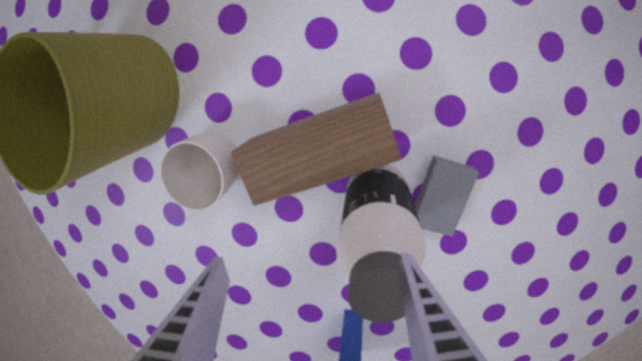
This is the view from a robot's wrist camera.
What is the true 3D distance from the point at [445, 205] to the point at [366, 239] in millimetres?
101

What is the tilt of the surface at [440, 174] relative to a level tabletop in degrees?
0

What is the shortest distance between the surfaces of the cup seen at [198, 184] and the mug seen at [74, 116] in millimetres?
21

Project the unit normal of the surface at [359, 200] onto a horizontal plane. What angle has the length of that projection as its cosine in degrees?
0

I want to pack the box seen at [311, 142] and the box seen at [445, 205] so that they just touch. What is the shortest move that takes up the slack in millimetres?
27

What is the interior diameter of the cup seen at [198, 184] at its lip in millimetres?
46

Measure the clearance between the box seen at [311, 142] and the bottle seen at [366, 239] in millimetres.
8

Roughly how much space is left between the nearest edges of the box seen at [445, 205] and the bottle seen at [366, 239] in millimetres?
6

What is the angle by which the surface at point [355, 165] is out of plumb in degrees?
90

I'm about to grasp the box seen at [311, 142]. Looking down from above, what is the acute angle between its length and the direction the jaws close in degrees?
18

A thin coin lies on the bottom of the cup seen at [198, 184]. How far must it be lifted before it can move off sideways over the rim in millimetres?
39

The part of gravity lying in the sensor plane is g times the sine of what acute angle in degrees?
21

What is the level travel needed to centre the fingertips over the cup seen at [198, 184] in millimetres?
97

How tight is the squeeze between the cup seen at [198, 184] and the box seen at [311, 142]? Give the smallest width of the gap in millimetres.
10

